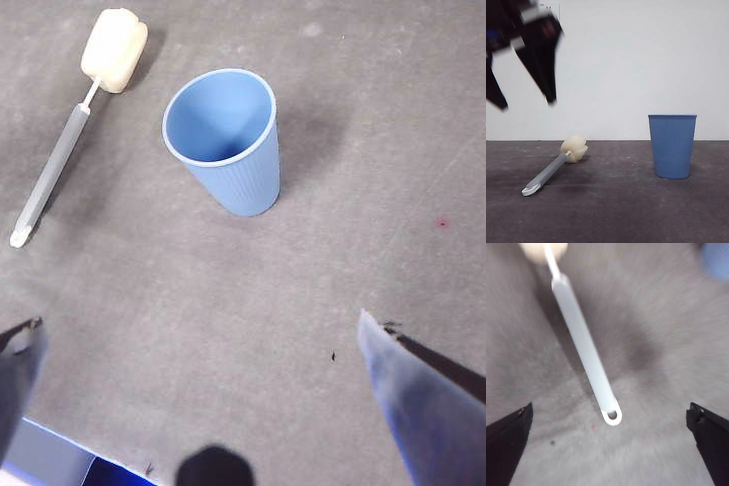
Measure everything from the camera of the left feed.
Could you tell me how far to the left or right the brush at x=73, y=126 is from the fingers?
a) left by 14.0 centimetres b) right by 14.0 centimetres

a) left by 14.0 centimetres

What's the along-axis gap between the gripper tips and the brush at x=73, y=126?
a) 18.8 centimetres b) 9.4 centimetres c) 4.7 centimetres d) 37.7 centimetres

d) 37.7 centimetres

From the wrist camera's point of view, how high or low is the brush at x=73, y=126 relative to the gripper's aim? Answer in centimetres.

Up by 1.2 centimetres.

